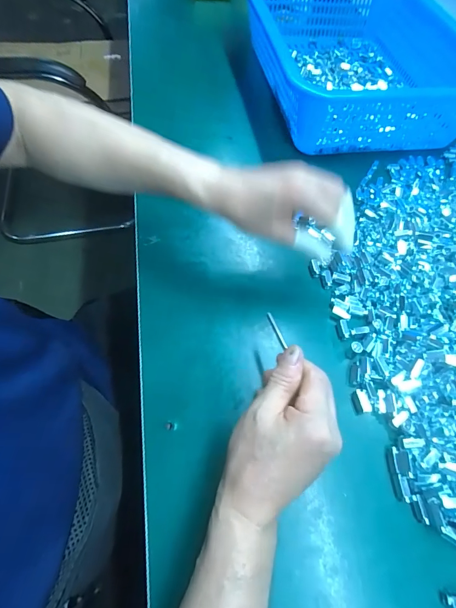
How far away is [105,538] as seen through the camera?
37.6 centimetres

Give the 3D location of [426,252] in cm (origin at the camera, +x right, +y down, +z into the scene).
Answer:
(24.2, -6.5, 40.0)

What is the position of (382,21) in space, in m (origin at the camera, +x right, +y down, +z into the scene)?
(0.356, -0.652, 0.696)

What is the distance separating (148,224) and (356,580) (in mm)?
404

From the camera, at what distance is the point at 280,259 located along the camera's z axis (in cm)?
43.4

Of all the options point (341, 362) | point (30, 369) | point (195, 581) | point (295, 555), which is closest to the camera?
point (195, 581)

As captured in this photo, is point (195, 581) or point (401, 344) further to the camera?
point (401, 344)

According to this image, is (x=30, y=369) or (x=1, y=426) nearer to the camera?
(x=1, y=426)

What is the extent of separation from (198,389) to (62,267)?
1226 millimetres

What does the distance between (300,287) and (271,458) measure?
210 millimetres

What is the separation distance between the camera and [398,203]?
1.534 feet

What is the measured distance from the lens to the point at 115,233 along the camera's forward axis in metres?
1.389

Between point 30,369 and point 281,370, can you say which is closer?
point 281,370

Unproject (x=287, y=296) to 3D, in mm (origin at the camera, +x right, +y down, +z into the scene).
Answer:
(74, -14, 421)

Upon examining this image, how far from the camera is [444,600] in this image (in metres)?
0.291

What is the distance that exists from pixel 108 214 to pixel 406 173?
3.692 ft

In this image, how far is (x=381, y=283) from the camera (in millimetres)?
402

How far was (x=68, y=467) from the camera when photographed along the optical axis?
347 millimetres

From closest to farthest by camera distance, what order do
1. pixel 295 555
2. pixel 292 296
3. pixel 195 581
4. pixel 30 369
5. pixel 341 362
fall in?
pixel 195 581 → pixel 295 555 → pixel 30 369 → pixel 341 362 → pixel 292 296

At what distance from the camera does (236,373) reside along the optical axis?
0.376 meters

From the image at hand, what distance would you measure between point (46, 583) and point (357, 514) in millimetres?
250

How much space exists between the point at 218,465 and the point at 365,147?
1.622 feet

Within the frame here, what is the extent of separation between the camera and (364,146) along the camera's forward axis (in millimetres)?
521
